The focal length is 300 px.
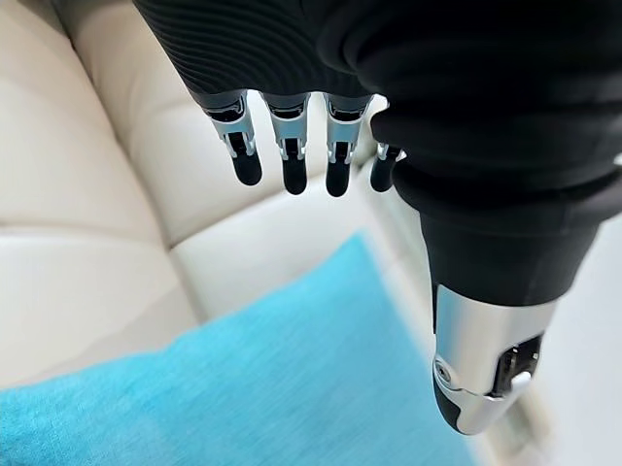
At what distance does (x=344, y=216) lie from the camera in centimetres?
50.0

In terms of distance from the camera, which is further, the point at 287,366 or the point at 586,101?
the point at 287,366

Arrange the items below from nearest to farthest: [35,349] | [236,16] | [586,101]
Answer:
[586,101] < [236,16] < [35,349]

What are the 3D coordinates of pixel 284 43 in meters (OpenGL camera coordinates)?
(-0.008, 0.047, -0.069)

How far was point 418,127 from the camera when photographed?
5.4cm

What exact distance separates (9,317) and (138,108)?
1.322 feet

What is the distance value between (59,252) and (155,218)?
168mm

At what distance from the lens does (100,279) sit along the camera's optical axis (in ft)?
1.04

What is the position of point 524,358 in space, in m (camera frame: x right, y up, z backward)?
(0.045, -0.024, -0.067)

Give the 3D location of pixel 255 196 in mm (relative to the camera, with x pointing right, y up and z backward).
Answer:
(-101, 86, -487)

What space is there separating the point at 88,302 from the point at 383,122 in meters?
0.34

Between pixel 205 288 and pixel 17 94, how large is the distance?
0.31 m

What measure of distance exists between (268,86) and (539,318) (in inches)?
3.43

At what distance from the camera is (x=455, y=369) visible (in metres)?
0.07

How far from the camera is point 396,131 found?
0.191 ft

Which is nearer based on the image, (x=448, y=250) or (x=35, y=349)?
(x=448, y=250)

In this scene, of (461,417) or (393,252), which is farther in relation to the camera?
(393,252)

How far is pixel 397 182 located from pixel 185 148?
20.07 inches

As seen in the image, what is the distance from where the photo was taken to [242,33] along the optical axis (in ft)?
0.22

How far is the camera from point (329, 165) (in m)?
0.18

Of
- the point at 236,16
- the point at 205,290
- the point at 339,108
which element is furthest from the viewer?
the point at 205,290

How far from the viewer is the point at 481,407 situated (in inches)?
3.04

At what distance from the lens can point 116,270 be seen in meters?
0.34
